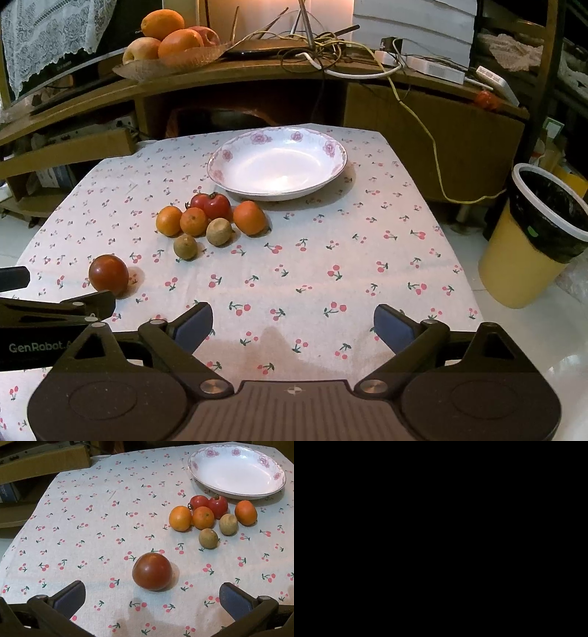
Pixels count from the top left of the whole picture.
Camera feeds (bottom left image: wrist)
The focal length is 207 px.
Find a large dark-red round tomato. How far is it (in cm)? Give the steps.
Position in the image: (152, 571)
Endpoints: (132, 568), (172, 574)
Apparent span = sqrt((172 - 132)^2 + (574 - 568)^2) = 40 px
Actual span ≈ 4.2 cm
Distance = focal length * actual span / apparent span = 207 * 4.2 / 40 = 21.7 cm
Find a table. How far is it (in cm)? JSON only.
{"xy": [95, 520], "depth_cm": 31.4}
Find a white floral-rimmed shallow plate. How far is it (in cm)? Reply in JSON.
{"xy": [236, 475], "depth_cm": 35.7}
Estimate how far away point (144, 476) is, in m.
0.39
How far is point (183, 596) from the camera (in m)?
0.21
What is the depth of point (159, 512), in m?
0.32
